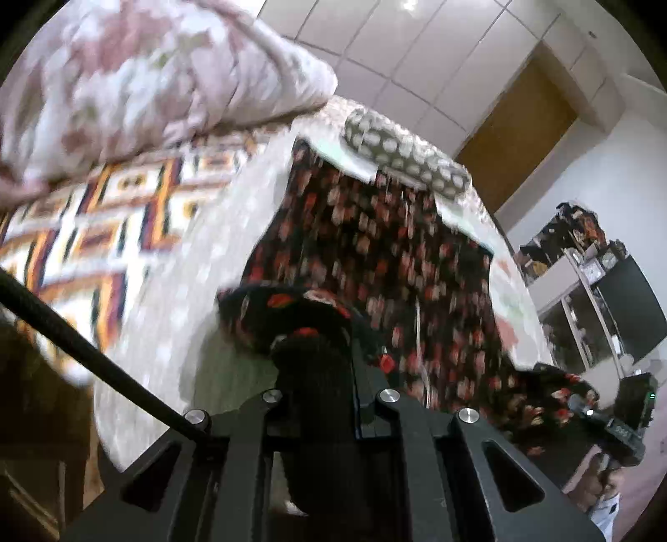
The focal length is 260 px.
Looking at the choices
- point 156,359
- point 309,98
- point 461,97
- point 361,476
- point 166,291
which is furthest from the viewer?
point 461,97

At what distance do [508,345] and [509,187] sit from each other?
314.8 cm

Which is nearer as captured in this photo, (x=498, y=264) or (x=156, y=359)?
(x=156, y=359)

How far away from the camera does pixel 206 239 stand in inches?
10.39

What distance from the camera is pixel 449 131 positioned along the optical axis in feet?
5.99

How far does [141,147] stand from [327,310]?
1.341 ft

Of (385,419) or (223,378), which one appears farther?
(223,378)

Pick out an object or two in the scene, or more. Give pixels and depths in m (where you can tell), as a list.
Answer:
- spotted pillow [404, 154]: 0.616 m
- patterned blanket [104, 217]
- pink flowered quilt [146, 84]
- dark screen [625, 300]

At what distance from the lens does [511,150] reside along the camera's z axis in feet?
7.12

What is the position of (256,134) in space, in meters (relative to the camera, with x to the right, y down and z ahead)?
(-0.166, -0.321, 0.488)

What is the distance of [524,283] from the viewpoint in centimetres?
68.4

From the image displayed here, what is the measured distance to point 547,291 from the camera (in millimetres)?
1452

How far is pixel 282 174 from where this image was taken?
16.13 inches

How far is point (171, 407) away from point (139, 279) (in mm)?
128

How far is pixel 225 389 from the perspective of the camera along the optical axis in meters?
0.18

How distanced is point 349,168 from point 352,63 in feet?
5.78

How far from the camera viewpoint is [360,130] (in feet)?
1.91

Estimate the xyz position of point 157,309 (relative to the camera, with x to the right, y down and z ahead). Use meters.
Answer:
(-0.155, 0.027, 0.189)
